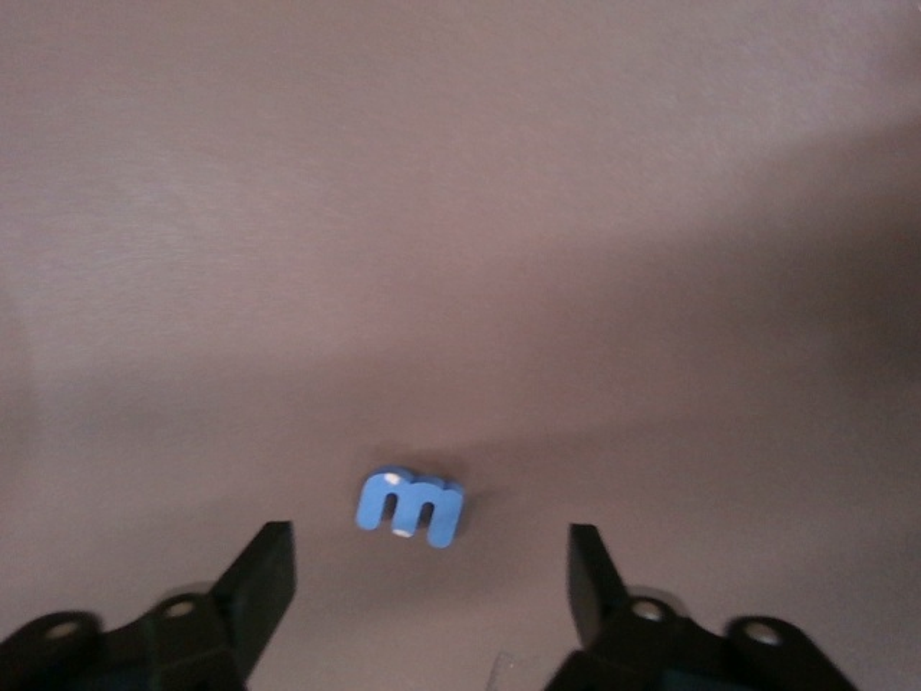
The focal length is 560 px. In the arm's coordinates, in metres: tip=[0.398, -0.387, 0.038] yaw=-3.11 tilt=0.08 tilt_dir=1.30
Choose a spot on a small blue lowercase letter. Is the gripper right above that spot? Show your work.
Small blue lowercase letter: at (412, 510)
Where the gripper would land: (439, 506)
Offset right in the image ≈ -0.010 m
Offset up in the image ≈ -0.001 m
Image right, in the arm's axes = (cos(yaw), sin(yaw)) = (cos(-3.11), sin(-3.11)) = (-1.000, -0.032)
Image up, in the arm's axes = (-sin(yaw), cos(yaw)) = (0.032, -1.000)
Move = offset right × image right + offset up × image up = -0.010 × (-1.000, -0.032) + (-0.001) × (0.032, -1.000) = (0.010, 0.001) m
Goal = tip + move = (0.398, -0.387) + (0.010, 0.001) = (0.408, -0.386) m
Distance to move = √(0.010² + 0.001²) = 0.010 m
Lined up (within 0.02 m)? 0.010 < 0.02, so yes
